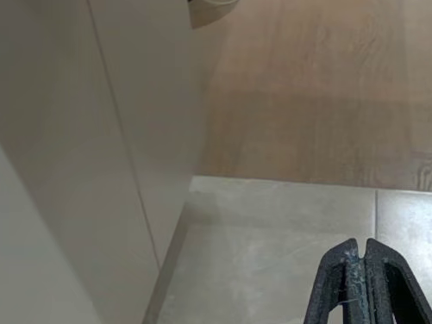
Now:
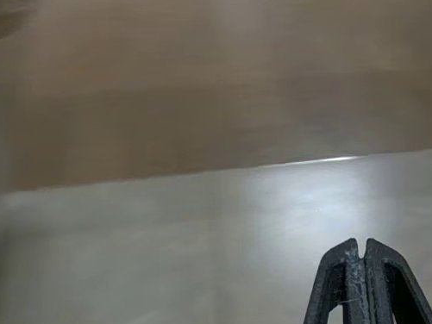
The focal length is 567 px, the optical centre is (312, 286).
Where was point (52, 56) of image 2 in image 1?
[242, 49]
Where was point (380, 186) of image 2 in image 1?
out of view
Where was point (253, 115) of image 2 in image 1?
[427, 138]
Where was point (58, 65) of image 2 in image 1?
[247, 58]
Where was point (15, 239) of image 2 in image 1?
[190, 220]
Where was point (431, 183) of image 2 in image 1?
out of view
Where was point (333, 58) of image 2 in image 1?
out of view
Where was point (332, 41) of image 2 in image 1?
out of view
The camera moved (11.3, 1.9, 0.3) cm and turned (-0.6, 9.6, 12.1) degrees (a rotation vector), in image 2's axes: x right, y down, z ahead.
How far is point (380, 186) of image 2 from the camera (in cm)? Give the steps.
In image 1: out of view, so can't triangulate
Depth by eye ≈ 120.3 cm
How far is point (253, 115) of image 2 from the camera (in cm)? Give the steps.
In image 1: (427, 138)
Lens distortion: small
Without the rotation = (427, 138) rotated by (0.6, -9.6, -12.1) degrees = (298, 123)
Disparity in x = 298 − 253 = 45 px
Pixels from centre = 298 − 312 = -14 px
Depth = (focal length × move right − pixels from centre × move ahead) / disparity = (567 × 11.3 − (-14) × 0.3) / 45 = (6407.1 − (-4.2)) / 45 = 6411.3 / 45 = 142.5 cm
